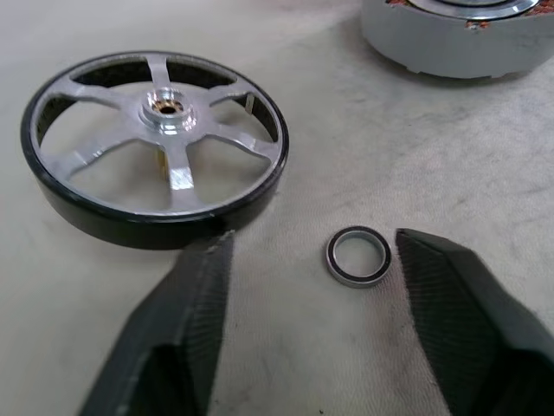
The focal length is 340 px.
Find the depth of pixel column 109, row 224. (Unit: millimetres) 89 millimetres
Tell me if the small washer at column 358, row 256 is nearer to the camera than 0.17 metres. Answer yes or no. yes
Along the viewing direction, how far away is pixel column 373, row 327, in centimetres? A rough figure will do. 10 centimetres
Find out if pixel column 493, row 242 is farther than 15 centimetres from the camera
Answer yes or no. no
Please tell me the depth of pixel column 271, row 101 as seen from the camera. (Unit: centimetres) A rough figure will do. 13 centimetres
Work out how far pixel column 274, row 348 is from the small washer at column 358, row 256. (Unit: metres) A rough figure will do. 0.04 metres
